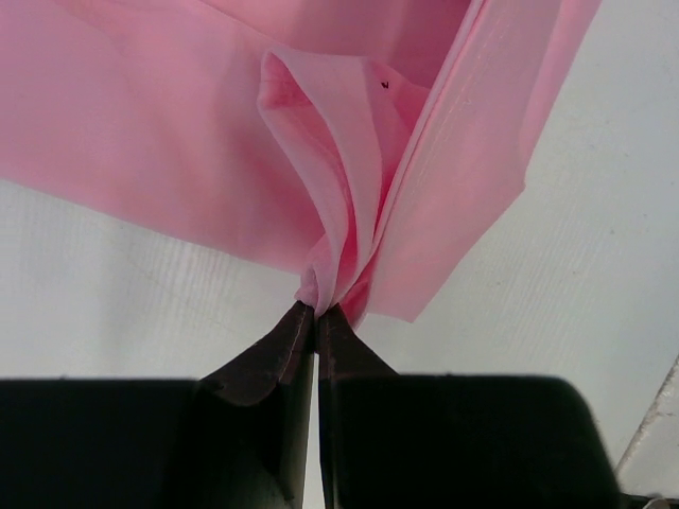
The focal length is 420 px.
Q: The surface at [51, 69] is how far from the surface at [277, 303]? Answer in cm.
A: 15.7
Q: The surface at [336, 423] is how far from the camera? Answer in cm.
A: 3.9
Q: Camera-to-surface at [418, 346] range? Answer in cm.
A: 26.6
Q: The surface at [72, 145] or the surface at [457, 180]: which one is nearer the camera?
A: surface at [72, 145]
